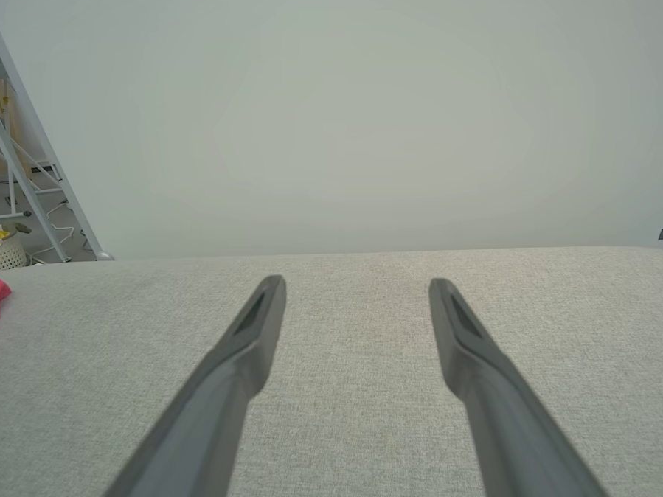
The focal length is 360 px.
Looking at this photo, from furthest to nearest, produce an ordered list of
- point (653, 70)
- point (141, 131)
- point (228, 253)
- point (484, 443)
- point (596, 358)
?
1. point (228, 253)
2. point (141, 131)
3. point (653, 70)
4. point (596, 358)
5. point (484, 443)

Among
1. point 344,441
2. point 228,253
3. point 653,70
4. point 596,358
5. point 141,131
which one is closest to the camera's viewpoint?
point 344,441

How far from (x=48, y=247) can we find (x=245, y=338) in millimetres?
1875

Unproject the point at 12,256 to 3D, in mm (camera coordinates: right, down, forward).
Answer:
(-1190, 29, 1350)

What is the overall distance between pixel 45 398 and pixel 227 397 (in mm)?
332

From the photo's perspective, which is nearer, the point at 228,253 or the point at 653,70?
the point at 653,70

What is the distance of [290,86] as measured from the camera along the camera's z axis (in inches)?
22.81

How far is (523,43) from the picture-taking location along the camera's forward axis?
1.588 ft

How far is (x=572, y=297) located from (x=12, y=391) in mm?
522

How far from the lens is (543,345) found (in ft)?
0.950

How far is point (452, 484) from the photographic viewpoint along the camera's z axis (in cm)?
20.6

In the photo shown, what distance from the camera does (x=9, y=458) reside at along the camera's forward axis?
257mm

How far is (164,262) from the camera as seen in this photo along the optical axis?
52.2 centimetres

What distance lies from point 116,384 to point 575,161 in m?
0.658

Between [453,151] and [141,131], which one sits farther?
[141,131]

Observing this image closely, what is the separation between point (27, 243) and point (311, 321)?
183.4 centimetres

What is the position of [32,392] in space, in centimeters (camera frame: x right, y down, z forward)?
(-25.8, 12.5, 31.0)

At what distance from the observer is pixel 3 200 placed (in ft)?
7.183

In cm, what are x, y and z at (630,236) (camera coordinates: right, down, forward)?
(50.3, -2.1, 58.2)

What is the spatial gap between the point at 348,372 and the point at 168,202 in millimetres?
607

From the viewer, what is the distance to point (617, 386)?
247mm

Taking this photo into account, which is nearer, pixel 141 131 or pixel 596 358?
pixel 596 358

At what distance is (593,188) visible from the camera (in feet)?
1.827
